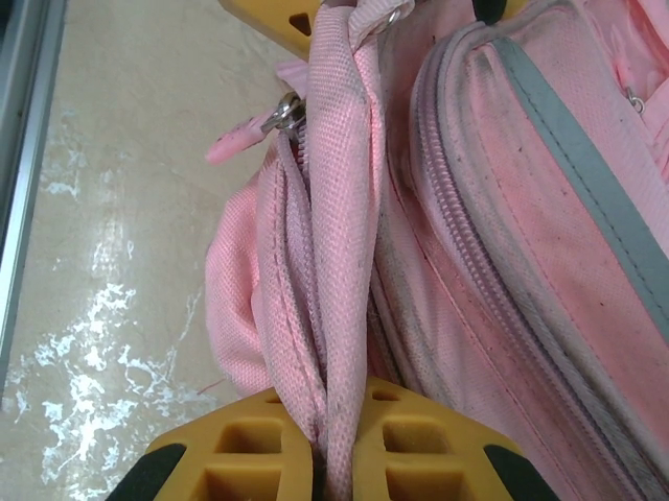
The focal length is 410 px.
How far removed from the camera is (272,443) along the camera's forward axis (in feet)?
0.21

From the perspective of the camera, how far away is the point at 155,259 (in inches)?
9.96

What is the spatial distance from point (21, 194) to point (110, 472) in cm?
17.6

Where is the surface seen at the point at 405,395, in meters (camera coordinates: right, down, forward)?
(0.014, 0.029, 0.081)

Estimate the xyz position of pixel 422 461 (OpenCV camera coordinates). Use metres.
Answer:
(0.013, 0.032, 0.060)

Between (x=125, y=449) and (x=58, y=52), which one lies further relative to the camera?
(x=58, y=52)

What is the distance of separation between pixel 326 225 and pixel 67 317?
22.9 cm

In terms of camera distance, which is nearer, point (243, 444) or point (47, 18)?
point (243, 444)

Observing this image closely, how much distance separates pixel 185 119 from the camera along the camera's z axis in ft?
0.93

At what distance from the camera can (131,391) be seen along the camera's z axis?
0.757 ft

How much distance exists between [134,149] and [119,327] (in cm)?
11.7

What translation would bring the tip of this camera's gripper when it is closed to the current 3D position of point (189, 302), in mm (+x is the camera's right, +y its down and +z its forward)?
(-90, -3, 155)

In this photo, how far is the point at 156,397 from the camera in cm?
23.2

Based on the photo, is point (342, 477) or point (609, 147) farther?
point (609, 147)

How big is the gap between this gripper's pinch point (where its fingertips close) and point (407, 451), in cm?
2.4

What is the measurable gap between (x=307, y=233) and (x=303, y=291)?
0.036 feet

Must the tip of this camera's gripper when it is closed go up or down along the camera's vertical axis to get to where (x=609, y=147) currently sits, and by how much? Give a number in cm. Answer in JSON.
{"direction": "up", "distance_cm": 9.2}

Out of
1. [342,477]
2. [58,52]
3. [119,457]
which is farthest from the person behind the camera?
[58,52]

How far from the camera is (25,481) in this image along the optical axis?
213 mm

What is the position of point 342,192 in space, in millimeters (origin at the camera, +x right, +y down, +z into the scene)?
(1, -11, 76)

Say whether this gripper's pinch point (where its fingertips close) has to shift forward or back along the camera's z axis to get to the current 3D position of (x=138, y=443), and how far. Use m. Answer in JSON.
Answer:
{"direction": "forward", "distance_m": 0.131}

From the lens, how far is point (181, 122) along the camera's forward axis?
0.28m

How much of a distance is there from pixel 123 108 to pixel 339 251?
0.886 ft

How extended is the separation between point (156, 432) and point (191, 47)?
26.3cm

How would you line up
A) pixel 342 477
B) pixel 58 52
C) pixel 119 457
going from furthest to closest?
pixel 58 52 → pixel 119 457 → pixel 342 477

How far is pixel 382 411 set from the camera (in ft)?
0.24

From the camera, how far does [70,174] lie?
261 mm
